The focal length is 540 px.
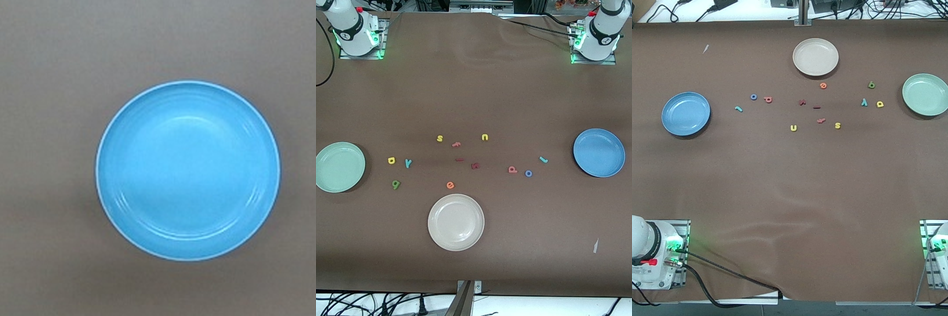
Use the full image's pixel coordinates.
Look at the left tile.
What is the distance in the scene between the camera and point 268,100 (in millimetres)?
585

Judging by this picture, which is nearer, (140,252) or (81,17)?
(81,17)

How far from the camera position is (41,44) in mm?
578

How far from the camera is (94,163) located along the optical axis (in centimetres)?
59.8

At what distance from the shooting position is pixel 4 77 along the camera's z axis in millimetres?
585

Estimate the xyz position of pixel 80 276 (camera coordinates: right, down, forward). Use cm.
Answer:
(-9.0, 13.8, 62.0)

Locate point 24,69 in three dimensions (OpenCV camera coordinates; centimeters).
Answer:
(-14.4, -9.5, 58.3)

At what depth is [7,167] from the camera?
600mm

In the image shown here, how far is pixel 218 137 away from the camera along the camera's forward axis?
1.919ft

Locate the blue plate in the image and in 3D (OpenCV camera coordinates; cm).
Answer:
[186,170], at (3.2, 1.4, 59.1)

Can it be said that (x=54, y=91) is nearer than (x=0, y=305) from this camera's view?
Yes

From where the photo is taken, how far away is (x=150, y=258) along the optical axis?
0.615 meters

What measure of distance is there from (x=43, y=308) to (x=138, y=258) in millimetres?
129

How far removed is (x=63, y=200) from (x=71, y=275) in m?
0.089

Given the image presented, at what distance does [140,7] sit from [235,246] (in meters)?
0.276

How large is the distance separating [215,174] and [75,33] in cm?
21.4

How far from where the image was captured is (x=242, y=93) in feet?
1.916
